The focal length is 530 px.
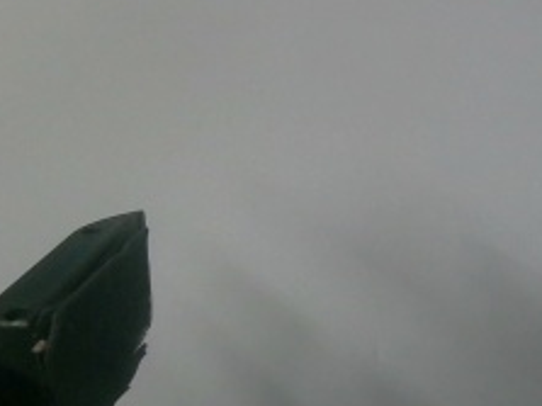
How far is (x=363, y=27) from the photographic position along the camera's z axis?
23.3cm

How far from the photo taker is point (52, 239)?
0.636 ft

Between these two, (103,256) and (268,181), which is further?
(268,181)

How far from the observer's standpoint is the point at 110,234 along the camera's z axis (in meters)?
0.084

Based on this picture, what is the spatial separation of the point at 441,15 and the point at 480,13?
1.6cm

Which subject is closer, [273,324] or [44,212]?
[273,324]

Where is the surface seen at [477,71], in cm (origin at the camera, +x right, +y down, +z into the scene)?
(8.1, -5.2, 20.4)

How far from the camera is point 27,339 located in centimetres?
6.3

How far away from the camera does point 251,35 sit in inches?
9.65

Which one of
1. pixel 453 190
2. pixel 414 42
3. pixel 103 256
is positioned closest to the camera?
pixel 103 256

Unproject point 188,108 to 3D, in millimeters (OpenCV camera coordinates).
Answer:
(-34, -39, 223)

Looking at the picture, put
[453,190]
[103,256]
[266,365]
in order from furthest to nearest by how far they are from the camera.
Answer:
[453,190]
[266,365]
[103,256]

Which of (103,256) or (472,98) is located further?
(472,98)

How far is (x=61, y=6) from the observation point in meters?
0.292

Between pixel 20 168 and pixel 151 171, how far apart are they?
0.191 feet

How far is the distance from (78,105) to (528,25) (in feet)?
0.640

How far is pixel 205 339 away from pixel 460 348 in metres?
0.074

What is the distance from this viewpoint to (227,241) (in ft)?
0.585

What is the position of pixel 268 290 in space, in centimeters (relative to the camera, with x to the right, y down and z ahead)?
(0.0, 2.7, 16.4)

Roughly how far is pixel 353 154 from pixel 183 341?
8.7 cm

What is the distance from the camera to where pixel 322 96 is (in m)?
0.212

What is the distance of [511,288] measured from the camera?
148mm

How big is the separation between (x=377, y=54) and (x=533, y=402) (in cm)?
14.7
